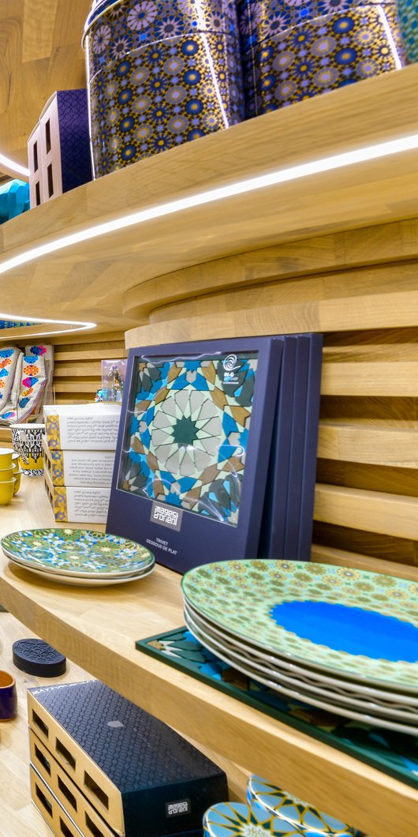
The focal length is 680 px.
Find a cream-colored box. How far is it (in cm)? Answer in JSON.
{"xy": [82, 426], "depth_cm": 94.9}
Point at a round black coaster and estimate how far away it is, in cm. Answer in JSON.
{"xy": [39, 658], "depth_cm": 127.9}
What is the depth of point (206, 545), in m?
0.71
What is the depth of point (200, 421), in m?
0.77
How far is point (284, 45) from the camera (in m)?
0.61
